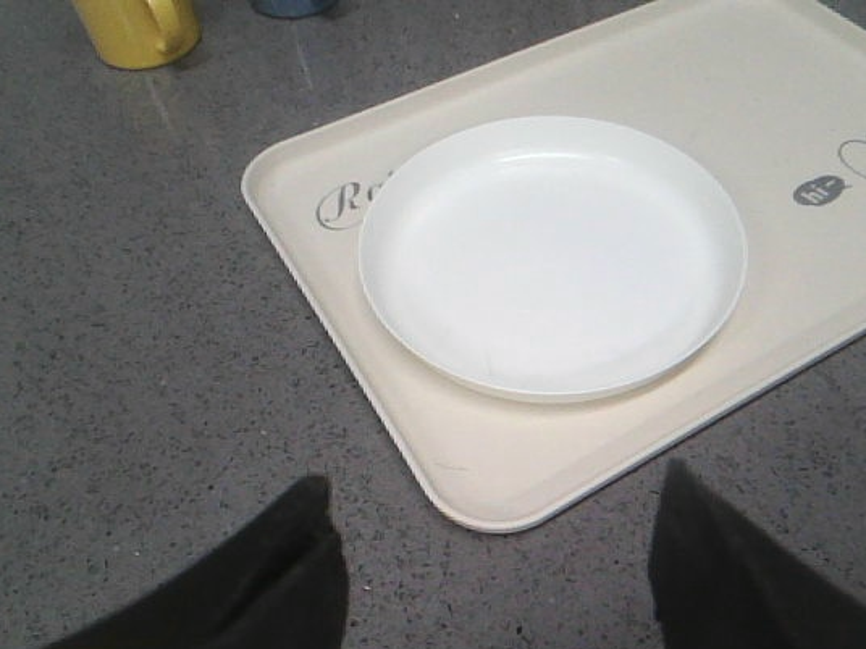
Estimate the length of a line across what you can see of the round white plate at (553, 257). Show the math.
True size ≈ 18.0 cm
Edges: (359, 259), (745, 259)
Size in pixels = 745 − 359 = 386 px
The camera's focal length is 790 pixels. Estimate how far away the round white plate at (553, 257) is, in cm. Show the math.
Distance = focal length × true size ÷ size in pixels = 790 × 18.0 ÷ 386 = 36.8 cm
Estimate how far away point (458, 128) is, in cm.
45.7
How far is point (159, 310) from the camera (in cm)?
38.2
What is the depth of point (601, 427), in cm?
33.2
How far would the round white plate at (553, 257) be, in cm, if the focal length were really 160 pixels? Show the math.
Distance = focal length × true size ÷ size in pixels = 160 × 18.0 ÷ 386 = 7.5 cm
